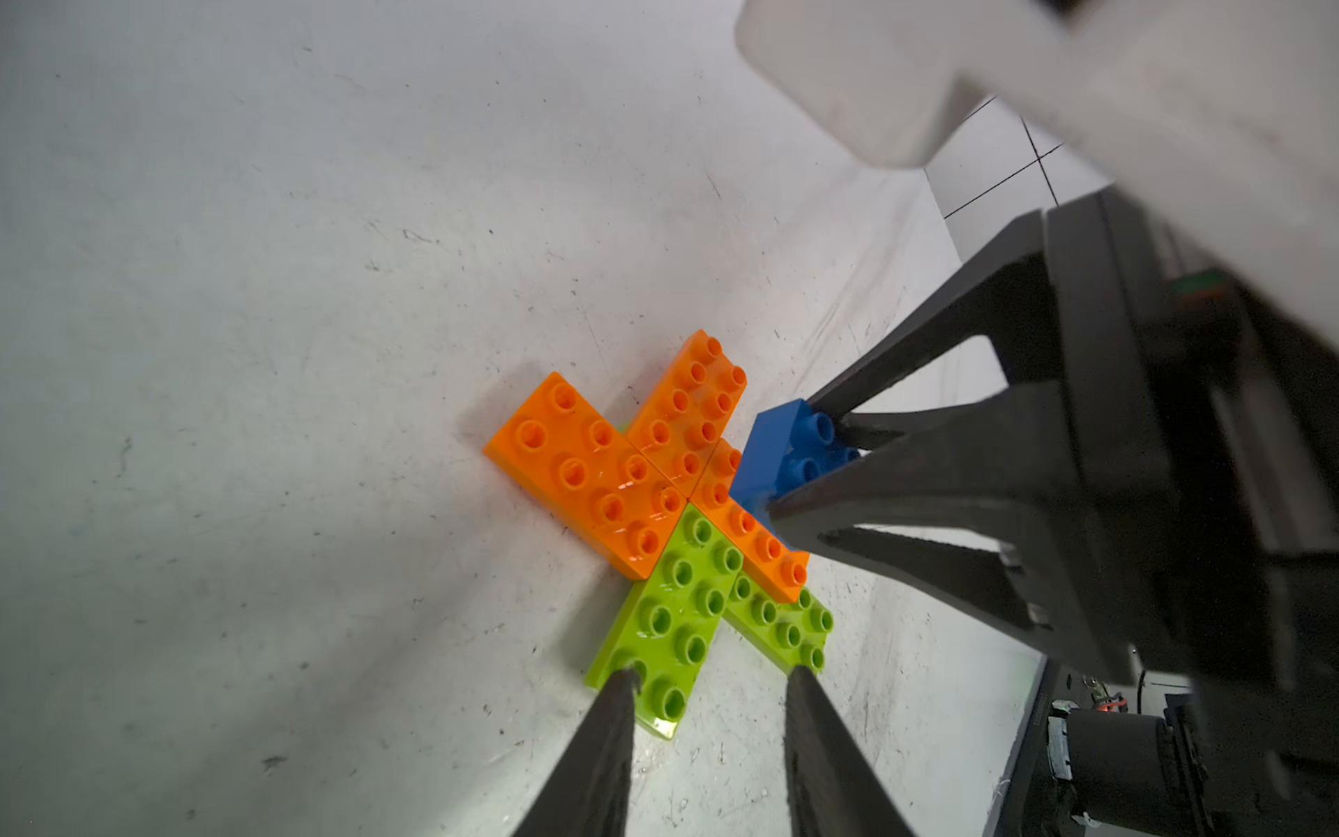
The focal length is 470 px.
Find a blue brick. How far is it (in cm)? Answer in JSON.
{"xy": [792, 451], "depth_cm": 13.7}
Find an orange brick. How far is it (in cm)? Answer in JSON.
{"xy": [560, 448], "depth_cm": 14.2}
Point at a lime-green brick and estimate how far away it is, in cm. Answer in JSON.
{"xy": [671, 612], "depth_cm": 14.9}
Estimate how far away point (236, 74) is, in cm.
13.2
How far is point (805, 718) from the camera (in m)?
0.078
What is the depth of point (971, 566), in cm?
11.4
